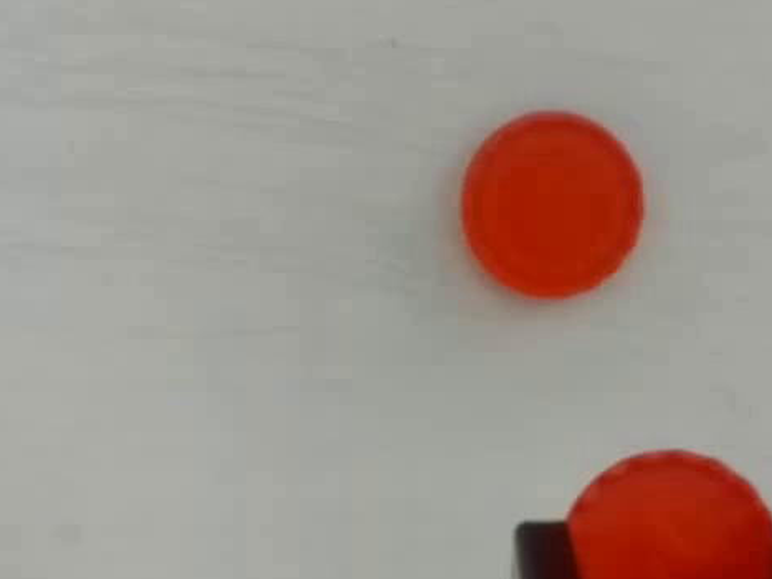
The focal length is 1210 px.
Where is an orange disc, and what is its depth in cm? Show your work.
Position in the image: (549, 177)
Opposite edges: (552, 111), (552, 298)
Size in pixels = 298 - 111 = 187 px
Physical size ≈ 3.1 cm
Depth = focal length × physical size / size in pixels = 1210 × 3.1 / 187 = 20.1 cm
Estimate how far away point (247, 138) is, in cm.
20.5
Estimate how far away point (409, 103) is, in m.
0.206
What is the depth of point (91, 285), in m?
0.209
